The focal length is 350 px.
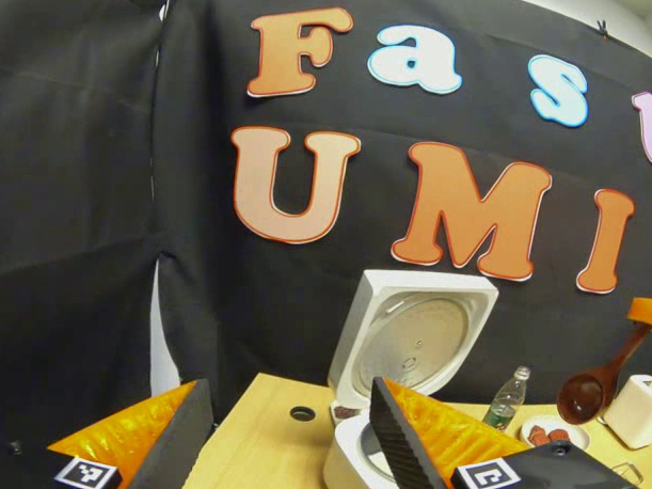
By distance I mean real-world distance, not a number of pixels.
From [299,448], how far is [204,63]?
1147 mm

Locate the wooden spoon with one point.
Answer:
(588, 389)

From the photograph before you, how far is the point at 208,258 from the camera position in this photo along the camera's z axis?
0.95 meters

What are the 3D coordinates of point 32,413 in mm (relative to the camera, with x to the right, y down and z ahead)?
(-583, 400, 413)

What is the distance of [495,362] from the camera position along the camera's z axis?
78.7 centimetres

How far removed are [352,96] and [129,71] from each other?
60.0cm

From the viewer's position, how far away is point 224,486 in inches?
15.45

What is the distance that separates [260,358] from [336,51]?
3.326ft

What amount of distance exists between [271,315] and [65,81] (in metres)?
0.85

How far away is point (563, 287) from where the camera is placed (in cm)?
74.2

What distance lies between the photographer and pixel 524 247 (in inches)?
29.30

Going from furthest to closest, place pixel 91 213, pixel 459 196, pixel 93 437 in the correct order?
pixel 459 196, pixel 91 213, pixel 93 437

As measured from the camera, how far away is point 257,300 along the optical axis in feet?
3.05

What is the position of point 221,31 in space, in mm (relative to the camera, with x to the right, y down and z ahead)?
(-288, -725, 795)

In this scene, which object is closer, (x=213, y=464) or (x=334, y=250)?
(x=213, y=464)

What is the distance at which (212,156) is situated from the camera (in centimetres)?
89.4

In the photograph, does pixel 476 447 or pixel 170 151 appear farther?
pixel 170 151

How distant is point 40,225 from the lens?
0.47 meters
